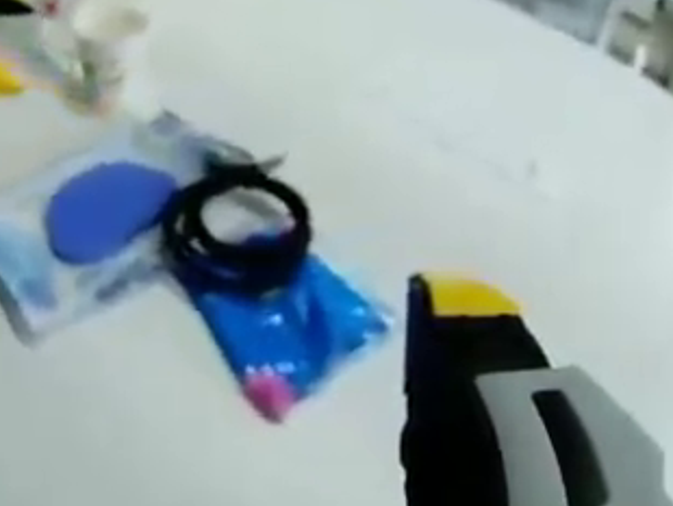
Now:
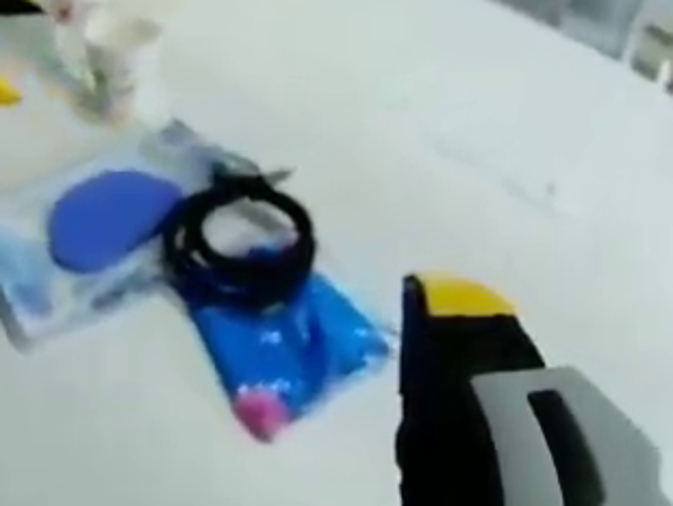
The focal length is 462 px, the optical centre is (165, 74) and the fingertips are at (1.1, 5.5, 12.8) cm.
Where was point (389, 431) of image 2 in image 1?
[394, 429]
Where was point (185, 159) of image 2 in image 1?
[177, 149]
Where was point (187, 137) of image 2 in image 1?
[178, 128]
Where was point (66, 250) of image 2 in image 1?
[64, 243]
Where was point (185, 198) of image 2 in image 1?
[181, 189]
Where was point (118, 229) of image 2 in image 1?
[115, 220]
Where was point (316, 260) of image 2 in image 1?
[311, 244]
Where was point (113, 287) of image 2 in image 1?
[117, 278]
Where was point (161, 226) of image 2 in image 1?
[159, 217]
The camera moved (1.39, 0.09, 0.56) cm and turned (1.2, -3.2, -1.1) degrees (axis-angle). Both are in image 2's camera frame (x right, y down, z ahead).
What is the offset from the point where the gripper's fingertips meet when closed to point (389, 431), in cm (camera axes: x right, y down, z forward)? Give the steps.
Same point in image 1: (394, 429)
Lens distortion: too large to triangulate
Estimated depth ≈ 18.1 cm
Right of the camera ≈ 12.8 cm
Down from the camera ≈ 20.4 cm
Offset = (right, down, depth) - fingertips = (12.8, 20.4, 18.1) - (1.1, 5.5, 12.8) = (11.7, 14.9, 5.3) cm
Would closing now pinch that exact spot? no
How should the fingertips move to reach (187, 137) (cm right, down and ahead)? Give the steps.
Same point in image 1: (178, 128)
Lens distortion: small
With the camera's turn undone = (178, 128) rotated by (-1.2, 3.2, 1.1) degrees = (203, 139)
Shift in x = 203 - 187 = 16 px
Pixels from centre = 203 - 165 = 38 px
Depth = (focal length * move right - pixels from centre * move ahead) / shift = (462 * 1.39 - 38 * 0.56) / 16 = (642.18 - 21.28) / 16 = 620.9 / 16 = 38.8 cm
Right of the camera = (x - centre x) * depth / focal length = (187 - 165) * 38.8 / 462 = 1.8 cm
Down from the camera = (y - centre y) * depth / focal length = (137 - 74) * 38.8 / 462 = 5.3 cm
Offset = (right, down, depth) - fingertips = (1.8, 5.3, 38.8) - (1.1, 5.5, 12.8) = (0.7, -0.2, 26.0) cm
Would closing now pinch that exact spot? no
